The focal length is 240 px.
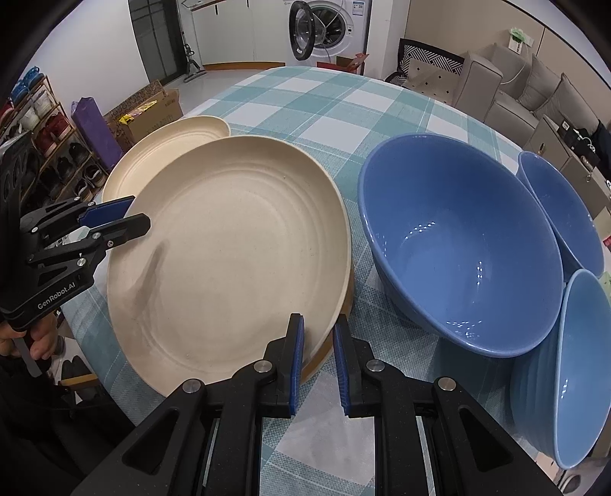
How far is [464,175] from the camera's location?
16.3cm

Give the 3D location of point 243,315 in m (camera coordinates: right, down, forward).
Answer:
(-0.048, 0.035, 0.148)

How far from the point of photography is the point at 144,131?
0.775m

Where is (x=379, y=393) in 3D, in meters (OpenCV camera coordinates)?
(0.021, 0.043, 0.067)

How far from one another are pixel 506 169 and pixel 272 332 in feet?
0.751

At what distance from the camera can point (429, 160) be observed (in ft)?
0.529

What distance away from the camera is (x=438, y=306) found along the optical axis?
0.166 m

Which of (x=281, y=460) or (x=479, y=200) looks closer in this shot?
(x=281, y=460)

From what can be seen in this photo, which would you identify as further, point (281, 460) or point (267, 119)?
point (267, 119)

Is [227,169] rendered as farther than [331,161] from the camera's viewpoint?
No

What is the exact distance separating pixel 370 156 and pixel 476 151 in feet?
0.357

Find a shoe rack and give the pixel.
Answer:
(46, 153)

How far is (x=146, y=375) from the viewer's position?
0.125m

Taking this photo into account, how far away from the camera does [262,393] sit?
0.222 feet

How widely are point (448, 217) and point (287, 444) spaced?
0.228 m

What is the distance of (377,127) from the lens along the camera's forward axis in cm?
29.3

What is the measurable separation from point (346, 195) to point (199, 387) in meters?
0.211

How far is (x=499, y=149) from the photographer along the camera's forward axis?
305 mm
